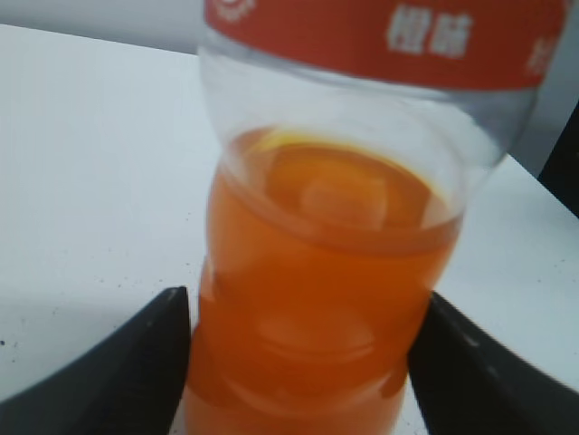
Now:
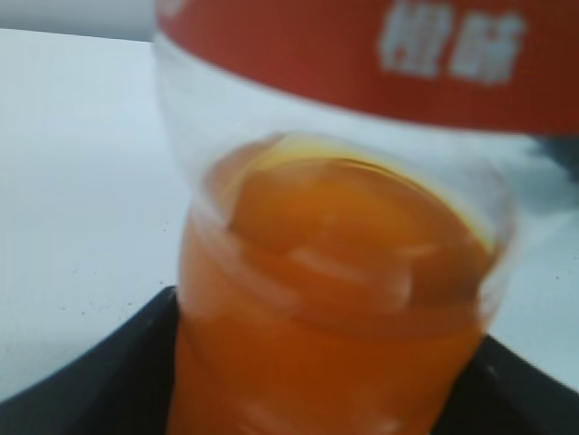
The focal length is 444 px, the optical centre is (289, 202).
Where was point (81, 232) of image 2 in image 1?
[113, 217]
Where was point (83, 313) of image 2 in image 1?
[119, 285]
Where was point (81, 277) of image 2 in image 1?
[116, 256]
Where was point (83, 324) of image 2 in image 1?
[120, 295]
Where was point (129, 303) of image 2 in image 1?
[160, 279]
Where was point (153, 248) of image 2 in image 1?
[179, 235]
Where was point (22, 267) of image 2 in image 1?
[61, 244]
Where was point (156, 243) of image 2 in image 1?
[182, 230]
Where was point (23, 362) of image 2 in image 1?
[68, 324]
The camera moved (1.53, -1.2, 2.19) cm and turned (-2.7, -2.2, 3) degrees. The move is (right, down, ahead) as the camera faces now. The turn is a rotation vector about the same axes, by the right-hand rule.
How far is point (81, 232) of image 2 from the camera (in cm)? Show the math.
Match in image 1: (113, 217)
Lens distortion: small
Corrected for the turn = (113, 217) rotated by (2.7, 2.2, -3) degrees = (133, 205)
Disparity in x = 133 - 81 = 52 px
Pixels from centre = 133 - 289 = -156 px
Depth = (focal length × move right - pixels from centre × move ahead) / disparity = (444 × 1.53 - (-156) × 2.19) / 52 = (679.32 - (-341.64)) / 52 = 1020.96 / 52 = 19.6 cm
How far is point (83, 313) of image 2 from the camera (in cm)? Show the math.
Match in image 1: (119, 285)
Lens distortion: small
Corrected for the turn = (119, 285) rotated by (2.7, 2.2, -3) degrees = (143, 271)
Disparity in x = 143 - 83 = 60 px
Pixels from centre = 143 - 289 = -146 px
Depth = (focal length × move right - pixels from centre × move ahead) / disparity = (444 × 1.53 - (-146) × 2.19) / 60 = (679.32 - (-319.74)) / 60 = 999.06 / 60 = 16.7 cm
